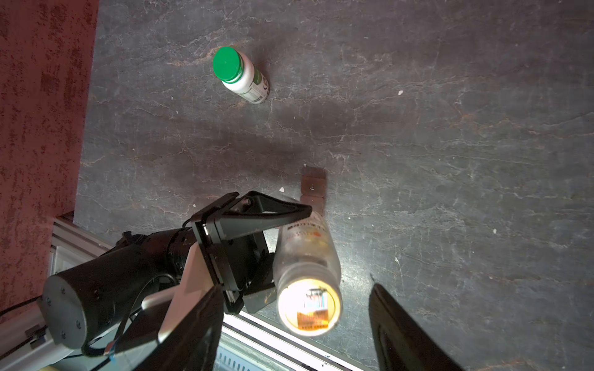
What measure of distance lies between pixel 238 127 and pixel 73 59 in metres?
0.46

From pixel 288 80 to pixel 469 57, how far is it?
27.0 cm

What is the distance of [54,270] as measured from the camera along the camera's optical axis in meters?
0.55

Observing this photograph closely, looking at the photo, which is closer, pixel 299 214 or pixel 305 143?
pixel 299 214

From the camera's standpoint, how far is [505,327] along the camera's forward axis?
1.003 ft

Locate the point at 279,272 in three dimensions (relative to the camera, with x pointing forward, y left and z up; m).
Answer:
(0.144, 0.010, -0.059)

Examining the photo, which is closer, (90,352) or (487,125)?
(90,352)

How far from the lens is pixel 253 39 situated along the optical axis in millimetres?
378

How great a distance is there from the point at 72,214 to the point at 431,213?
0.84 metres

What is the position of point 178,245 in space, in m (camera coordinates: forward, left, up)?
(0.220, 0.122, -0.064)

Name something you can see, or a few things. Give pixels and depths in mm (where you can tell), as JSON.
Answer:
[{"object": "brown strip", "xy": [313, 187], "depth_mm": 342}, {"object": "green cap", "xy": [228, 63], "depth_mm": 275}, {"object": "clear bottle", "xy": [305, 253]}]

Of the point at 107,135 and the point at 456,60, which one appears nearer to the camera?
the point at 456,60

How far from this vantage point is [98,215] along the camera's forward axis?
0.50 m

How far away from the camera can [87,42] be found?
0.51m

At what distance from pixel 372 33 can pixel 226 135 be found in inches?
11.73

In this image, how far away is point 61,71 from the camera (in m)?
0.48

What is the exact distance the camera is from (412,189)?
32.6cm

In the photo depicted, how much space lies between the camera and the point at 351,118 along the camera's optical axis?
1.126 ft
